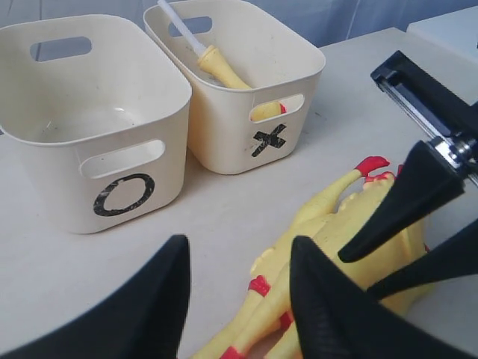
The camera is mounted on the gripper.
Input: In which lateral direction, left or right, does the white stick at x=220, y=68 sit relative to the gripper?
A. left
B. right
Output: A. left
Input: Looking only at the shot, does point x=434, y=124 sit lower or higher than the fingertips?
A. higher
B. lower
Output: A. higher
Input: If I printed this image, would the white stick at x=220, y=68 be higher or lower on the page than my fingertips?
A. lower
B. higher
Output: B. higher
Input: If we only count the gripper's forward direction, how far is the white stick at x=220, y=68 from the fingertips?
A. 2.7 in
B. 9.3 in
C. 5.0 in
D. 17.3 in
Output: D. 17.3 in
